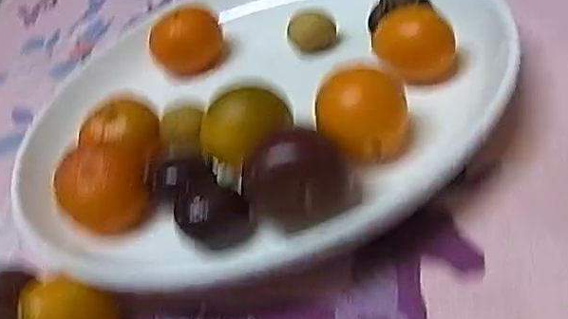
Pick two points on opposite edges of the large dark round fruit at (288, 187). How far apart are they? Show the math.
Actual span ≈ 3.6 cm
Endpoints: (262, 214), (333, 143)
Apparent span = sqrt((333 - 262)^2 + (214 - 143)^2) = 100 px
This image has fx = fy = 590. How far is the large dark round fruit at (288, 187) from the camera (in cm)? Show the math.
Distance from the camera = focal length * actual span / apparent span = 590 * 3.6 / 100 = 21.2 cm
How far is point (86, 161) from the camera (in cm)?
24.3
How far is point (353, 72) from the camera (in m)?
0.231
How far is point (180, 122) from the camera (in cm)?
27.1
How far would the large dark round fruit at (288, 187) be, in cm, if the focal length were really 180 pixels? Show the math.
Distance from the camera = focal length * actual span / apparent span = 180 * 3.6 / 100 = 6.5 cm
